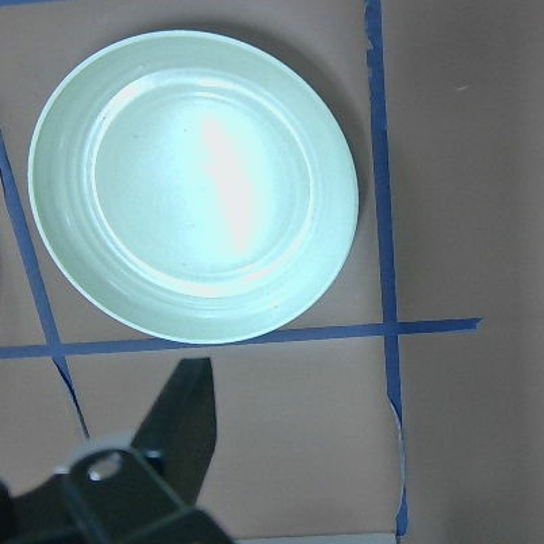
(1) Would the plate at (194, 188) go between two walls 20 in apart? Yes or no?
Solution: Yes
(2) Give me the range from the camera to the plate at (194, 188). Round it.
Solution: About 16 in.
